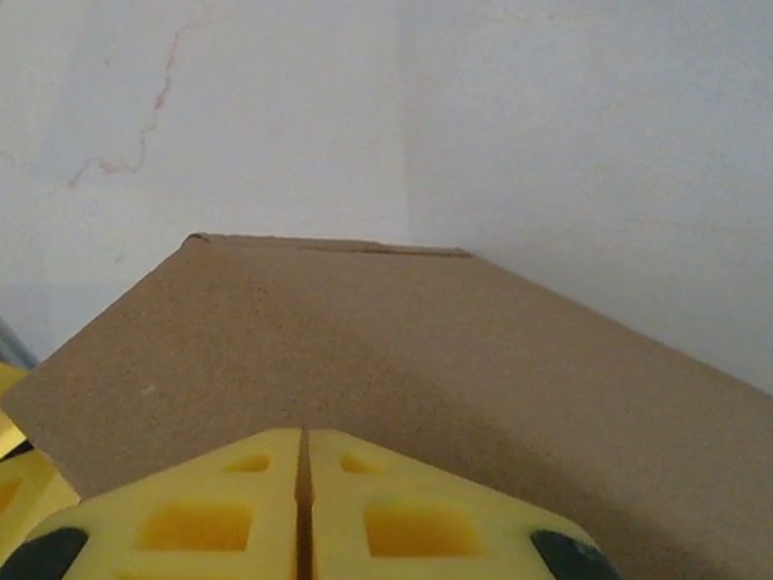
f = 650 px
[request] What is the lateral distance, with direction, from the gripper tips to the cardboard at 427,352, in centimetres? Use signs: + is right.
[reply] 2.4
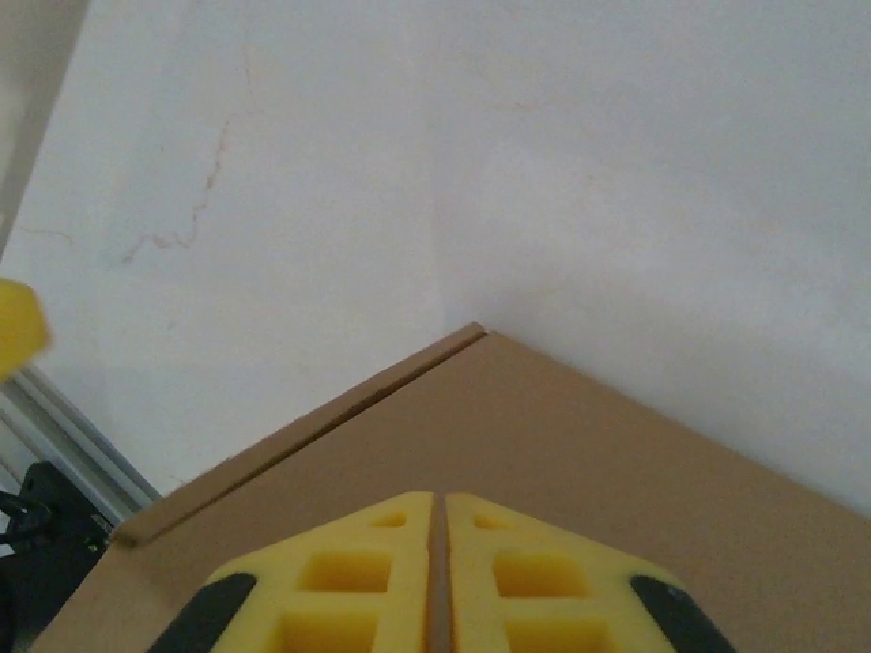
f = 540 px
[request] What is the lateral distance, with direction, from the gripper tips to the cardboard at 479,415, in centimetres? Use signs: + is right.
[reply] 1.3
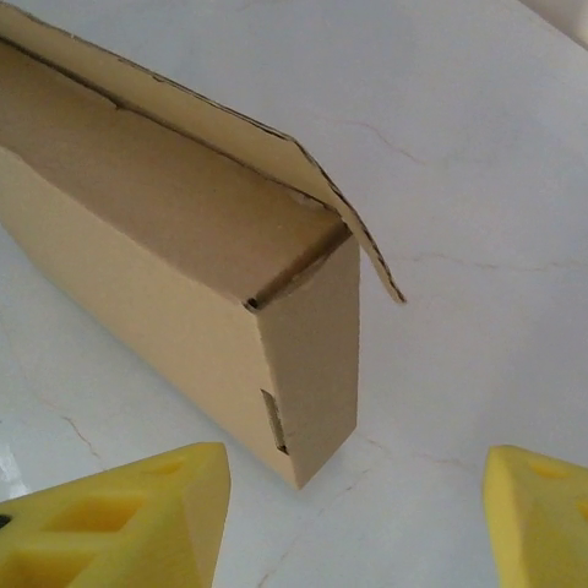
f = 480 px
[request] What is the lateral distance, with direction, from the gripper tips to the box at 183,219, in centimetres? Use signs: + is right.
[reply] -6.0
